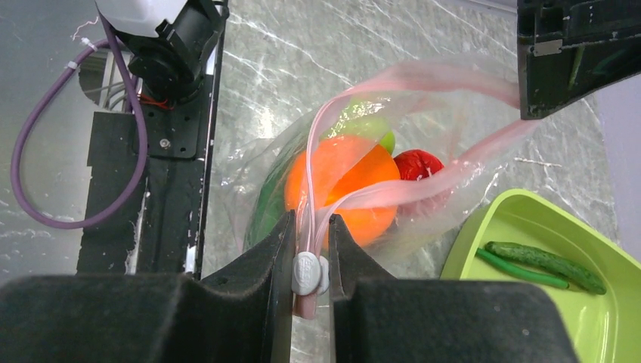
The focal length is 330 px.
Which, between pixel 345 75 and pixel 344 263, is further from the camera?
pixel 345 75

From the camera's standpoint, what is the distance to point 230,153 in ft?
1.37

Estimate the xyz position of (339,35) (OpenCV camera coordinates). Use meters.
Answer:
(0.020, -0.221, 0.501)

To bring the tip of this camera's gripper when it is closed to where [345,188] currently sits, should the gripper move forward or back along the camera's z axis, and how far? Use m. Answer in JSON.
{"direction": "forward", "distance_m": 0.062}

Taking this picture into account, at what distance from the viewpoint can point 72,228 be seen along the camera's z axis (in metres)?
0.35

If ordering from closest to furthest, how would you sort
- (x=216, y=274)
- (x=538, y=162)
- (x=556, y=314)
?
(x=556, y=314)
(x=216, y=274)
(x=538, y=162)

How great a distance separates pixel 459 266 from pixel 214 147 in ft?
1.12

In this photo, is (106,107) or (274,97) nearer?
(106,107)

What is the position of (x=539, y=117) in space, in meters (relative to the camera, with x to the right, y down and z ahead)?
(0.134, -0.039, 0.204)

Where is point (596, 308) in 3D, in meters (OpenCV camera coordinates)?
(0.439, 0.209, 0.526)

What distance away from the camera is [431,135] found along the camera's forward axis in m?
0.48

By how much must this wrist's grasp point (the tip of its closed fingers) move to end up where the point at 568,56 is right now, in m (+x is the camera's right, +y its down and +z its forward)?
(0.124, -0.079, 0.009)

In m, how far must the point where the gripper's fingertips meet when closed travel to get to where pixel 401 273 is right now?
0.34

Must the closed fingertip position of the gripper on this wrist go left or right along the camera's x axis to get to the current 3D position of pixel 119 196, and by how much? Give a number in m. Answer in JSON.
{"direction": "left", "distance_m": 0.204}

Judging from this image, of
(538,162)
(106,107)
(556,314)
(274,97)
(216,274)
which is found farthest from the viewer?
(538,162)

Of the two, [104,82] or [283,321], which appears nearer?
[283,321]

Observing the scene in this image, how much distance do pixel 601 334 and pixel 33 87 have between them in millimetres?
856

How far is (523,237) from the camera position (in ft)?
1.68

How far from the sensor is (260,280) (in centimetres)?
7.4

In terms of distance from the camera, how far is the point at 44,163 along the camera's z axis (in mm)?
355

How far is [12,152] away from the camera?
349mm

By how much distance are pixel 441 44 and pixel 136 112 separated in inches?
18.73

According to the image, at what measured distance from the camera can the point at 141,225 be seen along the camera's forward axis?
36.8 centimetres

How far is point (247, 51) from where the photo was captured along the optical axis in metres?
0.45

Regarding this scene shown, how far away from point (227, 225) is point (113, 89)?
8.34 inches

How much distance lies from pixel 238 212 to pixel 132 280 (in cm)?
38.5

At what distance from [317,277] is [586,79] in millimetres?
171
